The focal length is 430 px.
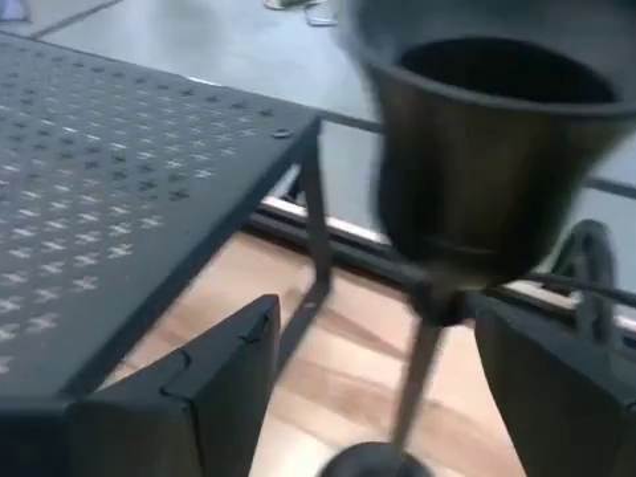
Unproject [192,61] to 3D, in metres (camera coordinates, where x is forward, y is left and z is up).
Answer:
(2.457, 0.699, 0.992)

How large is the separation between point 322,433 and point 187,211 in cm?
15.2

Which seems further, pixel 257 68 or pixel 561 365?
pixel 257 68

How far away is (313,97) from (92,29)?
1656 mm

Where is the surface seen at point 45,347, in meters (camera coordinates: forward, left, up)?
(0.129, 0.079, -0.032)

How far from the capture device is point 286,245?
13.53 inches

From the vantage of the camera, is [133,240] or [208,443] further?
[133,240]

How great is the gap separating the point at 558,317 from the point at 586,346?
0.223 metres

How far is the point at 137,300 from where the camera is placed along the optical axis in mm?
140

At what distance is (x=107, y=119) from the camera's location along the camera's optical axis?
0.216 meters

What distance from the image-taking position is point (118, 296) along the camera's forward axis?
0.141m

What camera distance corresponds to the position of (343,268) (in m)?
0.325

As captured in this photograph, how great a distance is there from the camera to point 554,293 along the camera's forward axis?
285 mm

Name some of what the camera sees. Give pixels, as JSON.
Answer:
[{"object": "tall black holder", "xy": [512, 119]}]

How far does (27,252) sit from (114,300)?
0.144 feet

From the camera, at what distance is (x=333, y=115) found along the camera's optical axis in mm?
2014

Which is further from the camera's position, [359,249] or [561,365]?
[359,249]

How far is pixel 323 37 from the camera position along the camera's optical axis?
8.608 ft
